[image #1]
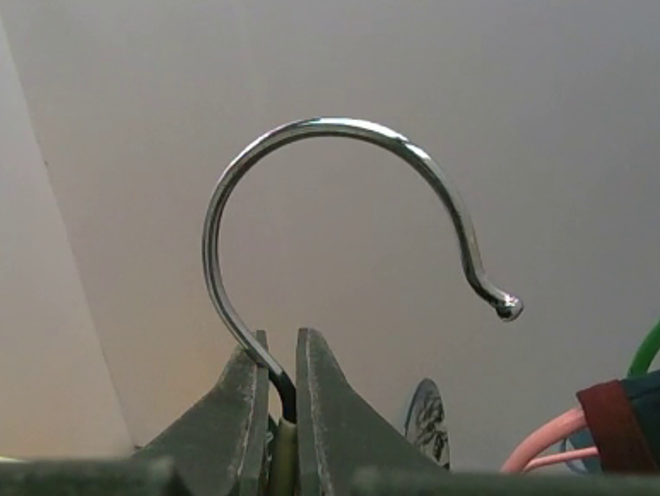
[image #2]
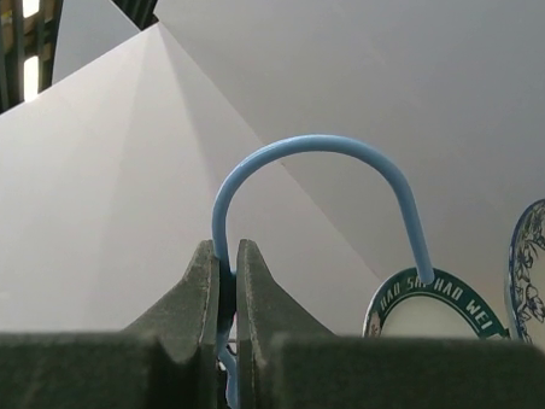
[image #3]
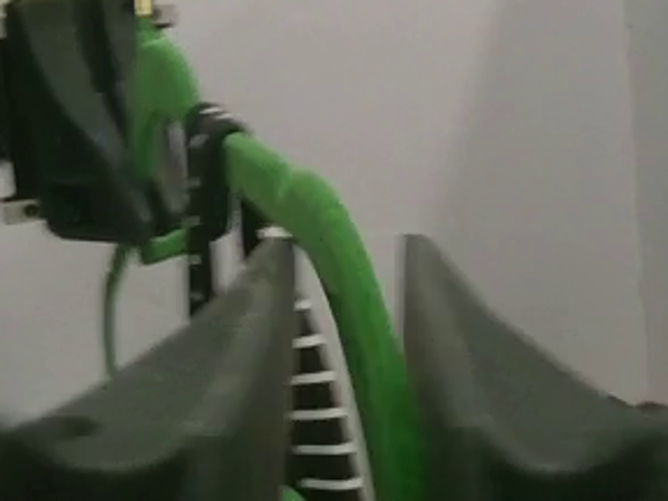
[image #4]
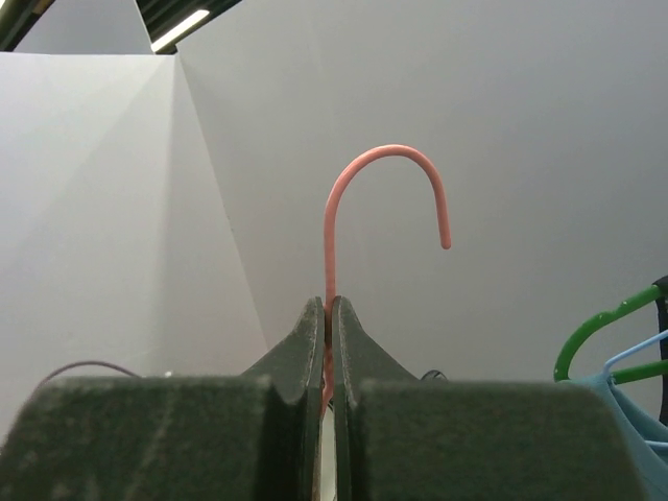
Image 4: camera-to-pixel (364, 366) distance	8 cm
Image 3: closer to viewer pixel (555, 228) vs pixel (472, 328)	pixel (472, 328)
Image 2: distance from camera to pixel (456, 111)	75 cm
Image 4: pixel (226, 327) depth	104 cm
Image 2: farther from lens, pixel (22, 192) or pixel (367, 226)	pixel (367, 226)
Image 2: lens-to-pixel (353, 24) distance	77 cm
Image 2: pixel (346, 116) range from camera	90 cm
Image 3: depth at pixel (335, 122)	95 cm
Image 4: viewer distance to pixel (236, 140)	94 cm
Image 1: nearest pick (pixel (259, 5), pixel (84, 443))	pixel (259, 5)
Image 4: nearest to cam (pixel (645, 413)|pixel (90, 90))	pixel (645, 413)
